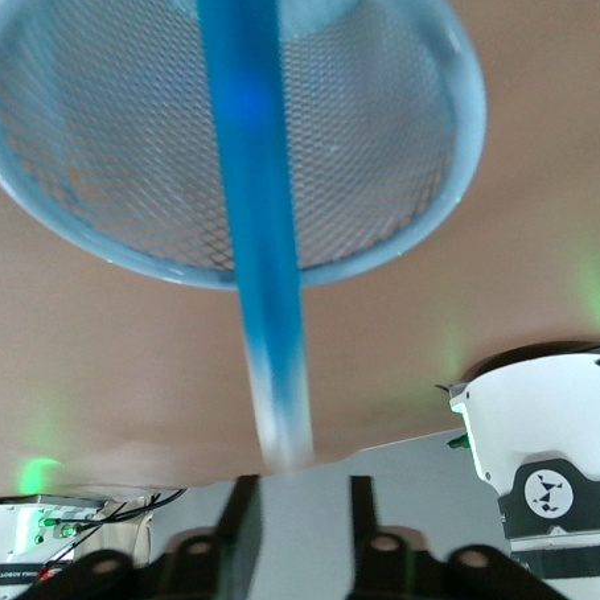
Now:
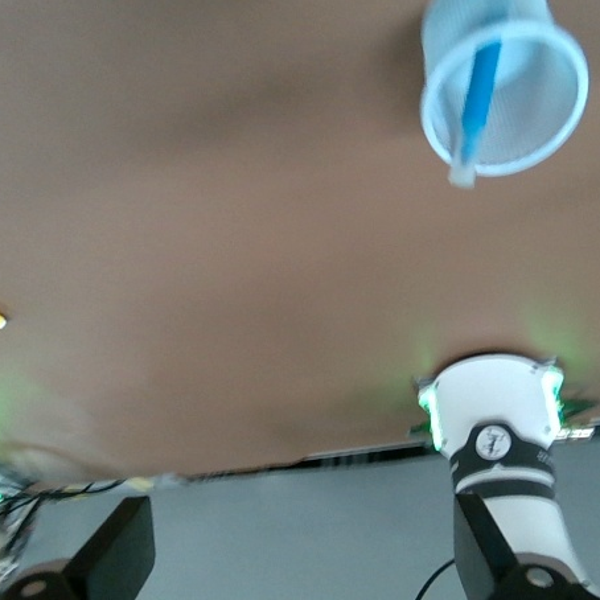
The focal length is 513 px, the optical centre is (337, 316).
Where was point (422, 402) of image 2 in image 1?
[455, 410]
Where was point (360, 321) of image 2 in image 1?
[336, 355]
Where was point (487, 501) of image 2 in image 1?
[551, 580]
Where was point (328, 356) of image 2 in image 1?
[318, 387]
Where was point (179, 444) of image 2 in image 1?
[214, 465]
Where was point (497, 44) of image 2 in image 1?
out of view
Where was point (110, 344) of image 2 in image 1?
[70, 420]
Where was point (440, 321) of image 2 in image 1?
[447, 335]
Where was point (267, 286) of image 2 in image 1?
[191, 348]
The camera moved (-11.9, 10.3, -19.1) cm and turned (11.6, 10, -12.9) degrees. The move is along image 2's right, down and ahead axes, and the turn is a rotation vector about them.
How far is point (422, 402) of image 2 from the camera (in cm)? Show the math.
Match in image 1: (455, 410)
Lens distortion: small
With the camera's turn undone = (455, 410) rotated by (-11.6, -10, 12.9) degrees = (332, 535)
Shift in y = 535 − 402 = 133 px
Pixels from centre = 535 − 316 = 219 px
Depth = (focal length × move down − pixels from centre × move ahead) / shift = (513 × 10.3 − 219 × (-19.1)) / 133 = (5283.9 − (-4182.9)) / 133 = 9466.8 / 133 = 71.2 cm
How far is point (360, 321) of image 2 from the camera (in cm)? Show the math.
Match in image 1: (336, 355)
Lens distortion: small
With the camera's turn undone = (336, 355) rotated by (-11.6, -10, 12.9) degrees = (223, 452)
Shift in x = 223 − 360 = -137 px
Pixels from centre = 223 − 337 = -114 px
Depth = (focal length × move right − pixels from centre × move ahead) / shift = (513 × (-11.9) − (-114) × (-19.1)) / (-137) = (-6104.7 − 2177.4) / (-137) = -8282.1 / (-137) = 60.5 cm
